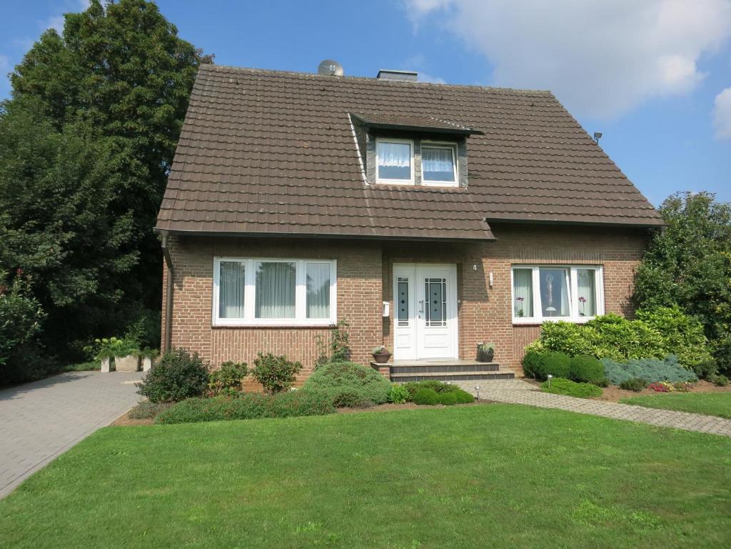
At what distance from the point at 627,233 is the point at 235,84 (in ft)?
37.8

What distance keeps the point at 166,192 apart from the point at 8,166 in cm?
676

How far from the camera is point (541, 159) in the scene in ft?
47.2

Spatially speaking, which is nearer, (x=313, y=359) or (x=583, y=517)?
(x=583, y=517)

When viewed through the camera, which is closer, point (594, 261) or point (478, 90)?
point (594, 261)

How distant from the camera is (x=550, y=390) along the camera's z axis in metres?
10.0

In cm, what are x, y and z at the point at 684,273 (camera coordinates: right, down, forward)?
(759, -3, 1216)

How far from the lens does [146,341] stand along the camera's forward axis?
1747cm

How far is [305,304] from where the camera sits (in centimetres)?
1109

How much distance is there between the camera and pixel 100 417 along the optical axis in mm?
8500

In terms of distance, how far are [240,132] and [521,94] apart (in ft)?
32.0

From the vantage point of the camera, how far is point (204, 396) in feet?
30.3

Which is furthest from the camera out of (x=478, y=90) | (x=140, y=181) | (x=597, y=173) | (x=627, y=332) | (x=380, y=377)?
(x=140, y=181)

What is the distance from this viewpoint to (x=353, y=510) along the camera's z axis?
4.42 meters

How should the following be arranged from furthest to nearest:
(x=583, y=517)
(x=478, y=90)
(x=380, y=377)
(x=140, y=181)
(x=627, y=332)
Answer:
(x=140, y=181)
(x=478, y=90)
(x=627, y=332)
(x=380, y=377)
(x=583, y=517)

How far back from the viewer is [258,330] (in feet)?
35.2

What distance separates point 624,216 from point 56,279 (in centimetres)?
1582

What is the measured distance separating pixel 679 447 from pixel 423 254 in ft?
21.9

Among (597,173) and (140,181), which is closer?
(597,173)

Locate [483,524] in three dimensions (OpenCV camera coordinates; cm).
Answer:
(95, 200, 411)

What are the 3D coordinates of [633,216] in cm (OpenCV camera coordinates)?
(673, -146, 1284)

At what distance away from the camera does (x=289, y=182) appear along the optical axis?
1172 cm

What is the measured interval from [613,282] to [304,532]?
11.4 meters
